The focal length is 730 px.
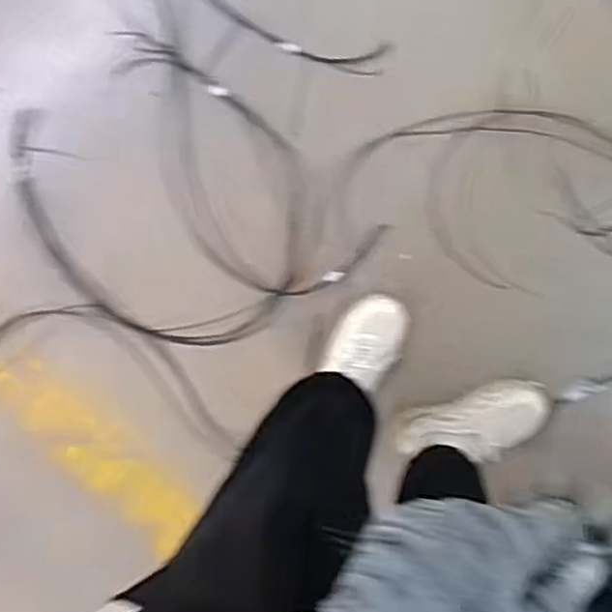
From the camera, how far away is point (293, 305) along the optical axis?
1178 millimetres

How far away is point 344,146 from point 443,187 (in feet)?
0.55

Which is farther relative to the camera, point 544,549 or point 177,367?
point 177,367

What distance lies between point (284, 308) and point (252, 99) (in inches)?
13.31

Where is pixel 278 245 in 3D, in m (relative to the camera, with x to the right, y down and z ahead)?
(-0.044, -0.099, 1.185)

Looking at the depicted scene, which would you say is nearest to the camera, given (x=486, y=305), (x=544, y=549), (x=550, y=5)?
(x=544, y=549)

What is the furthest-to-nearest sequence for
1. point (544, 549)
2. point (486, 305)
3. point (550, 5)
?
point (486, 305)
point (550, 5)
point (544, 549)

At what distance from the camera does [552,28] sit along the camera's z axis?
1.05m

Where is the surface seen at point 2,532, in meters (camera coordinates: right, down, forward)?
(-0.525, 0.391, 1.285)

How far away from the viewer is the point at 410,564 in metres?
0.31

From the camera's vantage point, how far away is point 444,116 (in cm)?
111.3

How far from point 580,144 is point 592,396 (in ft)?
1.29

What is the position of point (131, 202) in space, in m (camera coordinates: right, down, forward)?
(-0.286, -0.170, 1.205)

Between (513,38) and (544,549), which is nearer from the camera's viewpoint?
(544,549)

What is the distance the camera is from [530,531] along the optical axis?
12.25 inches

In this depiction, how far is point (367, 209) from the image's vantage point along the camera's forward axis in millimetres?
1158

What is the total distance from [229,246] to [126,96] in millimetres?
289

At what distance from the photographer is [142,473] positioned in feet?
4.04

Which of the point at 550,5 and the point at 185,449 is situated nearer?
the point at 550,5

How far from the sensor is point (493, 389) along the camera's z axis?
3.766ft

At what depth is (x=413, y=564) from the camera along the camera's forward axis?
0.31 meters

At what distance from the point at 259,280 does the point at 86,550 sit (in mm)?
542

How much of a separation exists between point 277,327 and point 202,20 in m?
0.50
